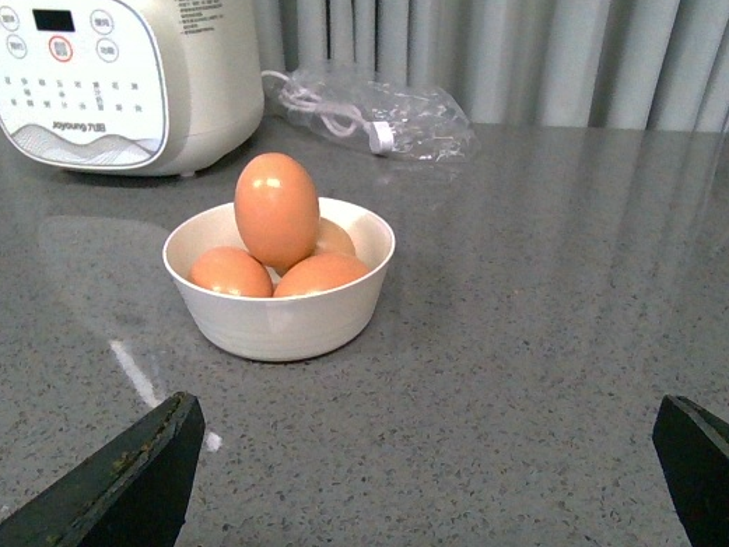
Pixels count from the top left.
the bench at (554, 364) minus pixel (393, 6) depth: -35 cm
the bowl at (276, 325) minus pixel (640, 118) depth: -43 cm
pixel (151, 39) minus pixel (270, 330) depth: 15 cm
